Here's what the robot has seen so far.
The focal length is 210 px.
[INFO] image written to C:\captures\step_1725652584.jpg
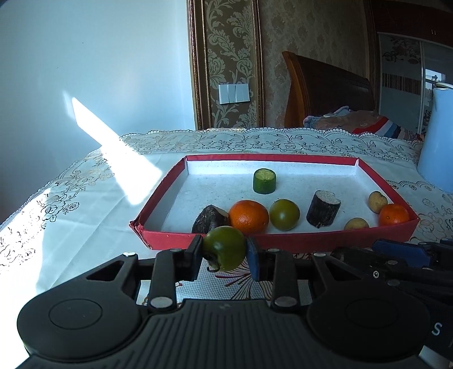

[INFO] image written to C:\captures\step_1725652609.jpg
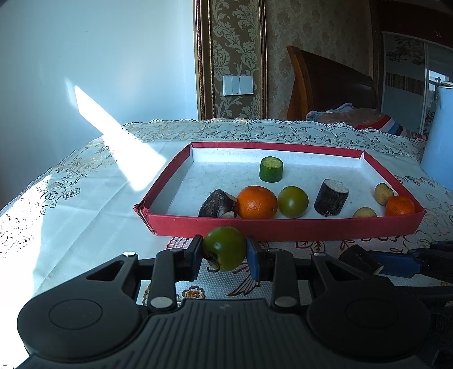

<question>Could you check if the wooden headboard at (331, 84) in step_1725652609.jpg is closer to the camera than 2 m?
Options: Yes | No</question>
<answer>Yes</answer>
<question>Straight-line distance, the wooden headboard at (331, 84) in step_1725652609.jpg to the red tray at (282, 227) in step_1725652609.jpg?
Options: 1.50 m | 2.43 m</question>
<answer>1.50 m</answer>
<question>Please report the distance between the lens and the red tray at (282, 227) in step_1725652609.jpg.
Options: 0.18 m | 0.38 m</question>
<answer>0.18 m</answer>
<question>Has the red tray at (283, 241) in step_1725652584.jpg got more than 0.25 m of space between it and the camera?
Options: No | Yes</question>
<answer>No</answer>
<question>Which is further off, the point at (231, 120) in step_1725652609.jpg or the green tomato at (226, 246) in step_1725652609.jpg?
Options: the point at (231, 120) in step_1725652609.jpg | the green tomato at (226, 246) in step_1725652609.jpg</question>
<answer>the point at (231, 120) in step_1725652609.jpg</answer>
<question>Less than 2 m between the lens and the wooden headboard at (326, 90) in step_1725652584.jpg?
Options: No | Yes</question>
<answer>Yes</answer>
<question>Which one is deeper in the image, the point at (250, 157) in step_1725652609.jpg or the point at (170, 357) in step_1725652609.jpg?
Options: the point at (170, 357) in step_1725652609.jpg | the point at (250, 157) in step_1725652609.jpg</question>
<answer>the point at (250, 157) in step_1725652609.jpg</answer>
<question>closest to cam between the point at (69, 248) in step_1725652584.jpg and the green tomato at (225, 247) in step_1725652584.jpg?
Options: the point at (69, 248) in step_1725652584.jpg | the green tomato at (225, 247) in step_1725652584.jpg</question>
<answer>the green tomato at (225, 247) in step_1725652584.jpg</answer>
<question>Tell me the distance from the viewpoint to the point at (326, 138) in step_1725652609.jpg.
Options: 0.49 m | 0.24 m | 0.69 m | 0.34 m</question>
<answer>0.49 m</answer>
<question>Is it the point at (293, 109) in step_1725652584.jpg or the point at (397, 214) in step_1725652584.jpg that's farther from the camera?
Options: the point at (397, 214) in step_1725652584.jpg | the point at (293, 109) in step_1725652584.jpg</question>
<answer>the point at (293, 109) in step_1725652584.jpg</answer>
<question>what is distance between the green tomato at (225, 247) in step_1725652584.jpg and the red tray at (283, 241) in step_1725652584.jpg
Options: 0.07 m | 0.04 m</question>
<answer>0.07 m</answer>
